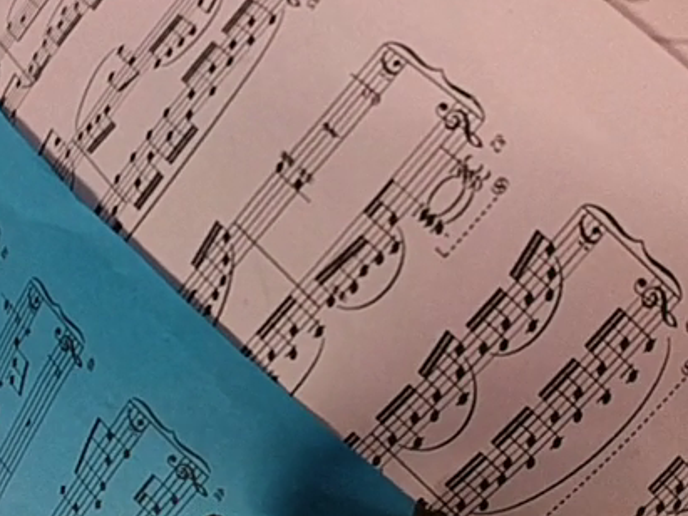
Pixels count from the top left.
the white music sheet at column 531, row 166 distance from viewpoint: 4 inches.
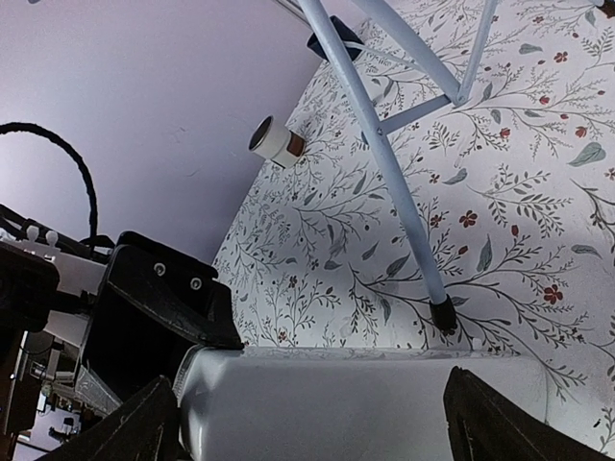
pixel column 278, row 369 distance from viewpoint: 4 inches.
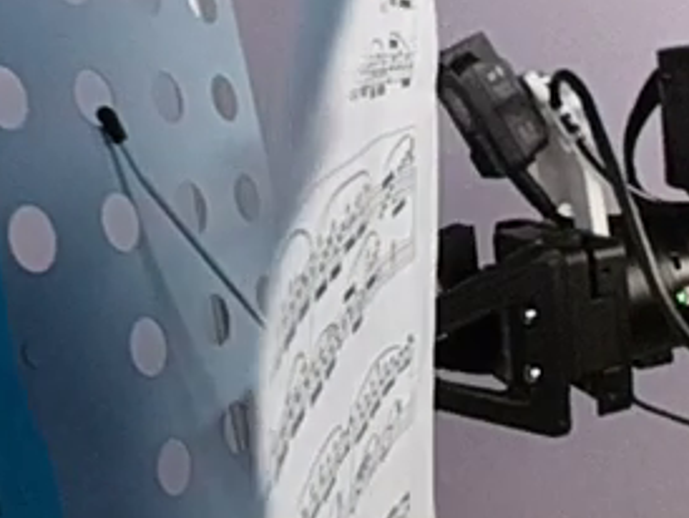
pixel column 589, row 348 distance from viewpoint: 12 inches.
